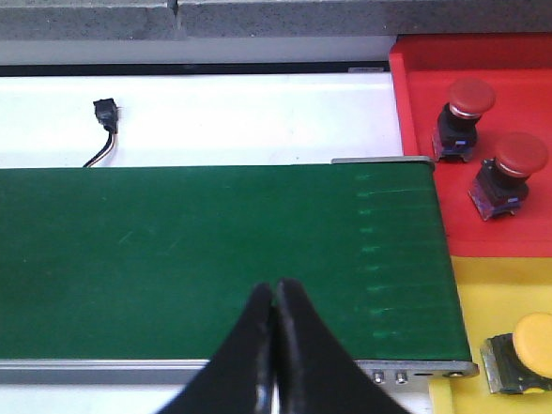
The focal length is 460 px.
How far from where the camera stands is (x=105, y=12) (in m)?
0.438

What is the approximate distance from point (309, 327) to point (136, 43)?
47.0 cm

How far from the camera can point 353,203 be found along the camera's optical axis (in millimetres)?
341

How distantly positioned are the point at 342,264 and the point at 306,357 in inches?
9.54

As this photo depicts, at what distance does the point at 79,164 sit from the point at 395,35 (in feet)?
1.109

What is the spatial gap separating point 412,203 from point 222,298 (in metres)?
0.152

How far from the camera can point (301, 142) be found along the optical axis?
461 millimetres

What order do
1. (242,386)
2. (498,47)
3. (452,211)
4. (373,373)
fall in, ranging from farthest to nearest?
1. (498,47)
2. (452,211)
3. (373,373)
4. (242,386)

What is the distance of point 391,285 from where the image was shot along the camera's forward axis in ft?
1.011

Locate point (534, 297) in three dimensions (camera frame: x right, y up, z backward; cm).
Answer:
(20.0, -7.0, -36.5)

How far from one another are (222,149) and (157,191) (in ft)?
0.400

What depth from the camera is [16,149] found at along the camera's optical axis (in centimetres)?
47.2

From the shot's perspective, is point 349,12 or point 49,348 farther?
point 349,12

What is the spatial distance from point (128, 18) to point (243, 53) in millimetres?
122

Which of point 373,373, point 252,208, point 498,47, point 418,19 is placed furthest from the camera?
point 498,47

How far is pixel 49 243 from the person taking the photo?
13.22 inches

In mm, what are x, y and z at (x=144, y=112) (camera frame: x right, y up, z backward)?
(-141, 101, -491)

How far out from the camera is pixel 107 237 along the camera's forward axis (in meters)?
0.336

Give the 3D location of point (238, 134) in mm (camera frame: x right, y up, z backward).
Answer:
(-38, 74, -470)

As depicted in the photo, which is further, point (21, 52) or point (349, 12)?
point (21, 52)

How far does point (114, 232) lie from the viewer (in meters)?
0.338

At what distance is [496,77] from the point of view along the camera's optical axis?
48.6 cm

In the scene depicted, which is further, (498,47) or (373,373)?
(498,47)
